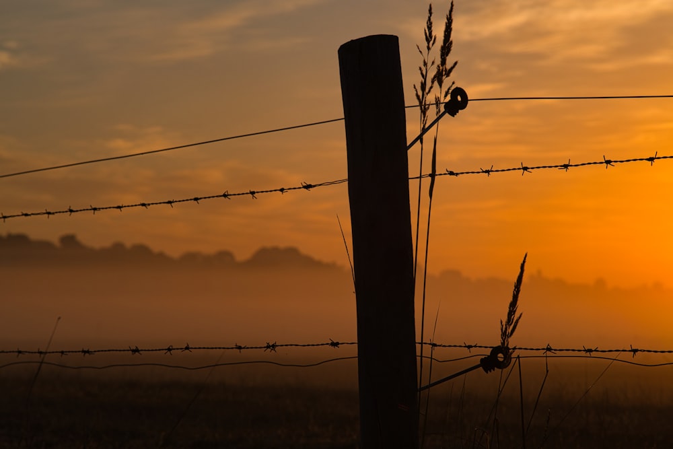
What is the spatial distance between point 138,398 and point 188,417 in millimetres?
3644

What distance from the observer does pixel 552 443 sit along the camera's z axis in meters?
16.1

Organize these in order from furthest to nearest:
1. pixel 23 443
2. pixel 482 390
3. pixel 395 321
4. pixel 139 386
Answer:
pixel 482 390
pixel 139 386
pixel 23 443
pixel 395 321

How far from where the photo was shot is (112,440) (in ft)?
50.3

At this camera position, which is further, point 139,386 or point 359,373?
point 139,386

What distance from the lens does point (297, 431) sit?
17.4 m

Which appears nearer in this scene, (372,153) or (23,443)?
(372,153)

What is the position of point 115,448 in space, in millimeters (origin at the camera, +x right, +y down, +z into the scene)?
(-1776, 1800, 12031)

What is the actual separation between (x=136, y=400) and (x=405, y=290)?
16.7 metres

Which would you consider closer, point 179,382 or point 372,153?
point 372,153

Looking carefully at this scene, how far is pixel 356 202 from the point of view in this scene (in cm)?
594

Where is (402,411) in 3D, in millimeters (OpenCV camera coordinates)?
(258, 728, 5832)

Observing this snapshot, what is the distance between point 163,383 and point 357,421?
1025cm

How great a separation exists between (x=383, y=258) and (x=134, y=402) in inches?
637

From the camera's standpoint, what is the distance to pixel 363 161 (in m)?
5.91

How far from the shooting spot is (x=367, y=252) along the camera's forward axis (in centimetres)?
583

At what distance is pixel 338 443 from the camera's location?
15.7 m

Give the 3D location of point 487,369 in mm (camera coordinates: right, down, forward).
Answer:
(607, 584, 6016)

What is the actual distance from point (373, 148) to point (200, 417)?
14.2m

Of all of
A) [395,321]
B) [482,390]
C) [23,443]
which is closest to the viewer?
[395,321]

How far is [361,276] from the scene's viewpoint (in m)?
5.90

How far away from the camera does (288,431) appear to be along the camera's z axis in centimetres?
1748

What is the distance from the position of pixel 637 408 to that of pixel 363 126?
2377cm
